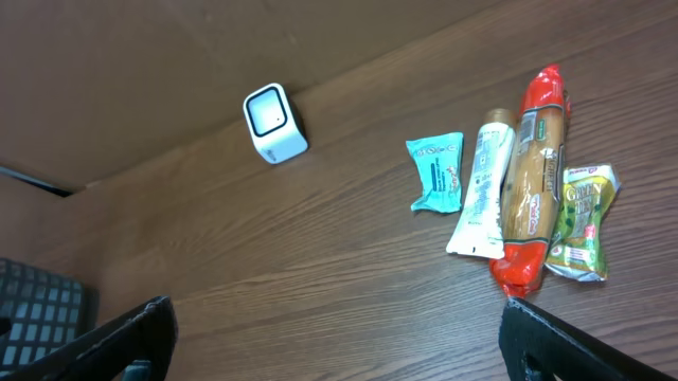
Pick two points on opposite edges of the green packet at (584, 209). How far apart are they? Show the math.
Actual size ≈ 13.0 cm
Opposite edges: (575, 278), (590, 166)
Size in the image = sqrt((590 - 575)^2 + (278 - 166)^2) = 113 px
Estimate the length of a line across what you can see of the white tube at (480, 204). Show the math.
Actual size ≈ 18.3 cm
Opposite edges: (474, 255), (490, 122)
Size in the image = sqrt((490 - 474)^2 + (255 - 122)^2) = 134 px
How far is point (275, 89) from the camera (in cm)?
63.3
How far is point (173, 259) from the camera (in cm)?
68.5
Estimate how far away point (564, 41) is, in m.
0.531
